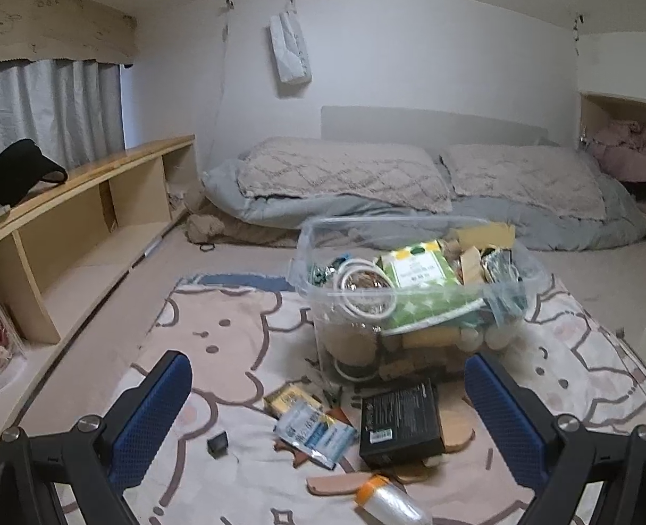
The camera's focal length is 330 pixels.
Prompt: Which has the larger distance to the camera, the surface at [229, 288] or the surface at [221, 41]?
Response: The surface at [221, 41].

Prompt: Which has more distance from the camera: the surface at [434, 348] or the surface at [549, 191]?
Response: The surface at [549, 191].

Prompt: The surface at [347, 66] is how far from the camera?
Response: Roughly 118.1 centimeters.

Prompt: What distance separates the surface at [221, 41] from the surface at [549, 191]?
Response: Roughly 143.6 centimeters.

Prompt: The surface at [472, 77] — depth?
Response: Roughly 119.1 centimeters.

Prompt: So is the surface at [203, 290] further from the camera than 30 centimeters, would you say?
Response: Yes.

Prompt: Compute the norm of the vector from the surface at [347, 66] to the surface at [229, 288].
Response: Roughly 103.8 centimeters.

Prompt: If you stretched a string from the surface at [434, 348] straight to the surface at [203, 290], how long would it be?
Response: Roughly 49.9 centimeters.

